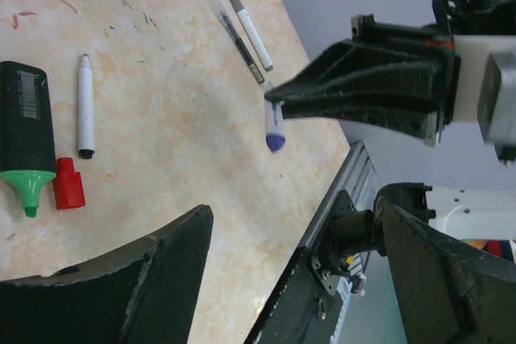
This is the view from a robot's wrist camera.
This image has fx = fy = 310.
How far must the jaws travel forward to reach the level of the red cap @ (67, 182), in centimeters? Leave out the unit. Answer: 4
How far must the jaws travel forward to reach the level of the green cap @ (26, 179), in centimeters? Leave out the unit. Answer: 3
Would you say the green cap @ (26, 179) is left or right of the gripper? Answer: left
Does the end effector need a leftward or rightward shift to align with the red cap @ (67, 182)? Answer: left
